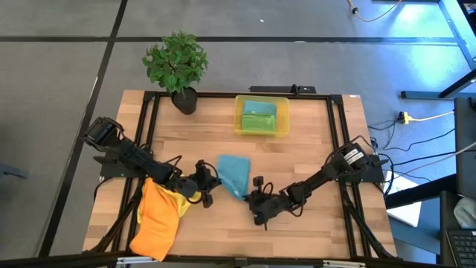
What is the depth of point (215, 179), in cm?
92.9
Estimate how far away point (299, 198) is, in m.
0.820
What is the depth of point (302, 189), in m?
0.807
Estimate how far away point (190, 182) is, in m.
0.783
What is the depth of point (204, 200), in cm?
85.7
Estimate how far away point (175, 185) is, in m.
0.784
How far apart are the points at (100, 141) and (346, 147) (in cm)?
71.7
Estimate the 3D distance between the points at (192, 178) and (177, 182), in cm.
11.0
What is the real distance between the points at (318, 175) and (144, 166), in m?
0.548
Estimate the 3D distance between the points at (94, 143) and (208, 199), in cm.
40.6
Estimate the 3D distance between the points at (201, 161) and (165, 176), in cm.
16.1
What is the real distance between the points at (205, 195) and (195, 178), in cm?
7.3
